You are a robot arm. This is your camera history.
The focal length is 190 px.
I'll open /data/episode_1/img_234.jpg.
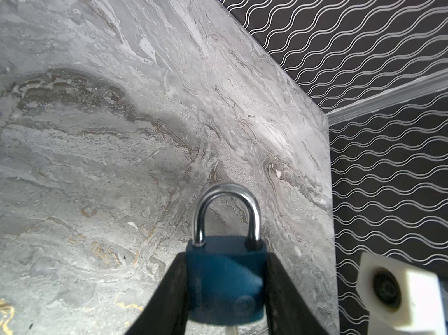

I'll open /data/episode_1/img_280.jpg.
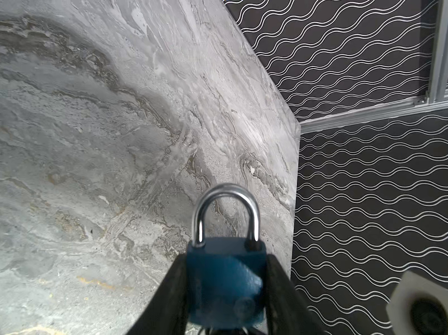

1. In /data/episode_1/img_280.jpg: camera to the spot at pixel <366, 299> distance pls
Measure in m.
It's 0.51 meters away.
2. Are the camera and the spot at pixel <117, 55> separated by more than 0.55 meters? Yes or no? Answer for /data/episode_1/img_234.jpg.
no
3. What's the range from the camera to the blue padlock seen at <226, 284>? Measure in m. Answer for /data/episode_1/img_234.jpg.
About 0.08 meters from the camera.
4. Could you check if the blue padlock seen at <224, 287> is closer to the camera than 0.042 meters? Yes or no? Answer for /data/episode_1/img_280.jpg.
no
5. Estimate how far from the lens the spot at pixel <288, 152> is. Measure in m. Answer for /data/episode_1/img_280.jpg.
It's about 0.66 meters away.
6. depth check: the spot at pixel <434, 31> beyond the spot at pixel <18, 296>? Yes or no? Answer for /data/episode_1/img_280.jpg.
yes
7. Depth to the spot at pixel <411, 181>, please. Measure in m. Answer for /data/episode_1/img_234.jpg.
0.52 meters or so.
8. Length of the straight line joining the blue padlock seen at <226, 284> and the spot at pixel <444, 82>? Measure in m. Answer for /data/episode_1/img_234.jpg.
About 0.81 meters, straight-line.
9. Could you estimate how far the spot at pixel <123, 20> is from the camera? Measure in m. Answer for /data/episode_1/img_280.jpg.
The camera is 0.25 meters from the spot at pixel <123, 20>.
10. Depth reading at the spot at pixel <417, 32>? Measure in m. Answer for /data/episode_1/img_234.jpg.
I'd estimate 0.44 meters.
